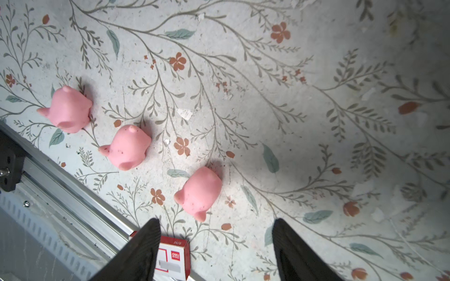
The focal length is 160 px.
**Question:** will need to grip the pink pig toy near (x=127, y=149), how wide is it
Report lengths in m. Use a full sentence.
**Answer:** Edge to edge, the pink pig toy near (x=127, y=149) spans 0.040 m.

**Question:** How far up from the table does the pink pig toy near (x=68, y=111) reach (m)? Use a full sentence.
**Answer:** As it sits, the pink pig toy near (x=68, y=111) is 0.026 m tall.

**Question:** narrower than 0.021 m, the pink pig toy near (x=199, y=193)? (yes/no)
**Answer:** No

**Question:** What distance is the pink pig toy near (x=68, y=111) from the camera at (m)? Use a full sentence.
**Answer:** Looking through the camera, the pink pig toy near (x=68, y=111) is about 0.157 m away.

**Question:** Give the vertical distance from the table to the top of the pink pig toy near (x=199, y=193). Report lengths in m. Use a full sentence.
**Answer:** Measured up from the table, the highest point of the pink pig toy near (x=199, y=193) is at 0.027 m.

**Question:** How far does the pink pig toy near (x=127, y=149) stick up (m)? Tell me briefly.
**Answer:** The pink pig toy near (x=127, y=149) stands 0.026 m high.

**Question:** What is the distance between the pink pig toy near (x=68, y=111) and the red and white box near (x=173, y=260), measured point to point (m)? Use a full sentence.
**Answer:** In the real scene, the pink pig toy near (x=68, y=111) and the red and white box near (x=173, y=260) are separated by 0.180 m, point to point.

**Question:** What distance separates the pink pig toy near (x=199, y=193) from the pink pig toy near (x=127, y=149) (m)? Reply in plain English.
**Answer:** Straight-line distance, the pink pig toy near (x=199, y=193) to the pink pig toy near (x=127, y=149): 0.075 m.

